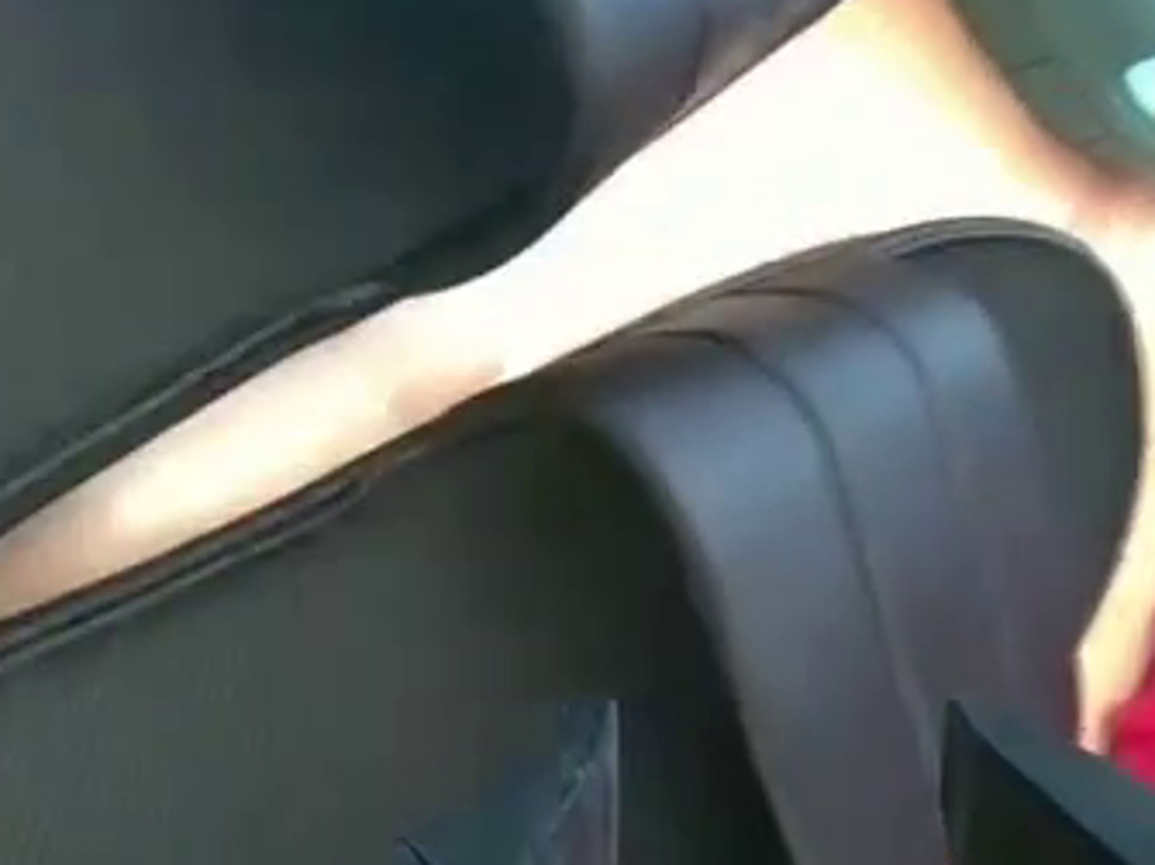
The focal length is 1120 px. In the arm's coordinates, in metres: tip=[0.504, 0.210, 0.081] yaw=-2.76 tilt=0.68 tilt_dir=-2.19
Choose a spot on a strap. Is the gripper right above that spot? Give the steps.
Strap: pixel (877, 584)
Going straight down, the gripper lands at: (529, 676)
Offset right in the image: about 0.024 m
Offset up in the image: about 0.014 m
Image right, in the arm's axes = (cos(yaw), sin(yaw)) = (cos(-2.76), sin(-2.76)) = (-0.928, -0.372)
Image up, in the arm's axes = (-sin(yaw), cos(yaw)) = (0.372, -0.928)
Move = offset right * image right + offset up * image up = 0.024 * (-0.928, -0.372) + 0.014 * (0.372, -0.928) = (-0.017, -0.022) m
New position = tip + move = (0.504, 0.210) + (-0.017, -0.022) = (0.487, 0.188) m
Length of the move = sqrt((-0.017)^2 + (-0.022)^2) = 0.028 m
Lined up (within 0.02 m)? 0.028 >= 0.02, so no
